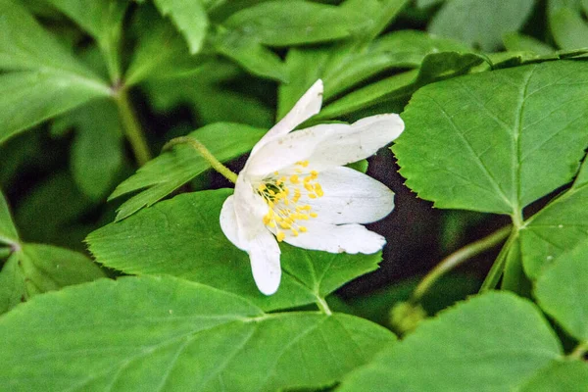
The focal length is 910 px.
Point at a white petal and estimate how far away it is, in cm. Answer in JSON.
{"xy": [327, 145], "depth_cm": 13.3}
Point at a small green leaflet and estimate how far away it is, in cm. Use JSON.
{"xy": [213, 254], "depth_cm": 13.3}
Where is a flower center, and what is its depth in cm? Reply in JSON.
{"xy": [289, 200], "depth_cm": 14.2}
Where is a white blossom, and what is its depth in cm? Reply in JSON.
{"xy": [309, 190], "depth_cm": 13.9}
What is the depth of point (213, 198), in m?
0.138
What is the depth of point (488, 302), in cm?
11.1
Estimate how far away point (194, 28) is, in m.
0.155
